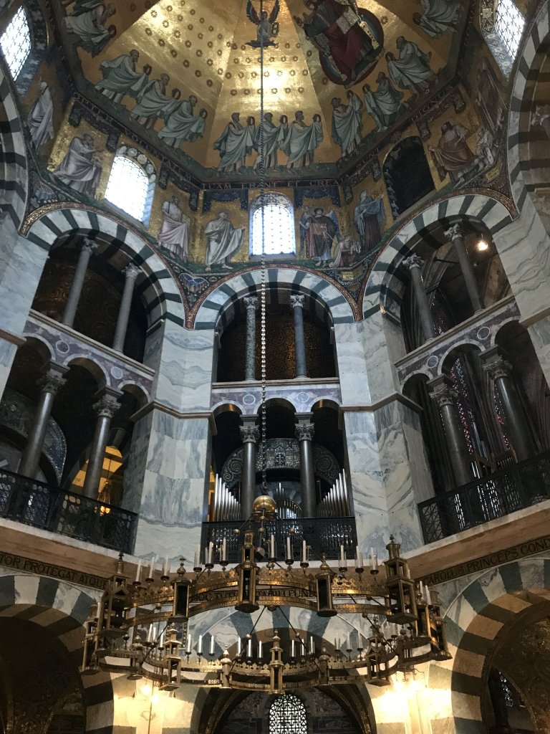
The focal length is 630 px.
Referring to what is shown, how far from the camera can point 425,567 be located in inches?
350

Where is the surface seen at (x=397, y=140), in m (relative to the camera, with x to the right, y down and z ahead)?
(2.87, -5.31, 14.73)

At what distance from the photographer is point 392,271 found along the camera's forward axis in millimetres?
13188

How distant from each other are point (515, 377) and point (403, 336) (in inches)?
124

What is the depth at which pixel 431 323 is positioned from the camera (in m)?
11.9

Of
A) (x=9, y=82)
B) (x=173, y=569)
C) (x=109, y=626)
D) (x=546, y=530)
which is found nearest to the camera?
(x=109, y=626)

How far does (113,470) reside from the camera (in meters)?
15.3

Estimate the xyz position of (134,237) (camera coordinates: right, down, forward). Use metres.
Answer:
(-2.99, -2.76, 13.35)

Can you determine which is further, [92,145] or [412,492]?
[92,145]

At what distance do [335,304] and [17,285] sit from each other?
6259 millimetres

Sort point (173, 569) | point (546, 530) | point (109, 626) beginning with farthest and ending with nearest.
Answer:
point (173, 569) → point (546, 530) → point (109, 626)

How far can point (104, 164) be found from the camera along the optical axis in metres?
13.9

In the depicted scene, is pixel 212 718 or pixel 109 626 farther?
pixel 212 718

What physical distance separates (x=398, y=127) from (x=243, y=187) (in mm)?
4020

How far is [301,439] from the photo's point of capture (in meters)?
11.6

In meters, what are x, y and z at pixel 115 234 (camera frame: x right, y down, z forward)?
(-3.31, -2.76, 12.99)

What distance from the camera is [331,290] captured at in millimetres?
13578

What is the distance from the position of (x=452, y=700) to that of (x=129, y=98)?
13824 millimetres

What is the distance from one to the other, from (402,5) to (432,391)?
9014 millimetres

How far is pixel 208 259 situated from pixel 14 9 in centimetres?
600

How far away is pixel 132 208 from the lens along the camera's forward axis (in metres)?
14.2

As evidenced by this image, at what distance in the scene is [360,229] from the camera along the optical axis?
568 inches

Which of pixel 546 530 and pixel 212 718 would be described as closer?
pixel 546 530
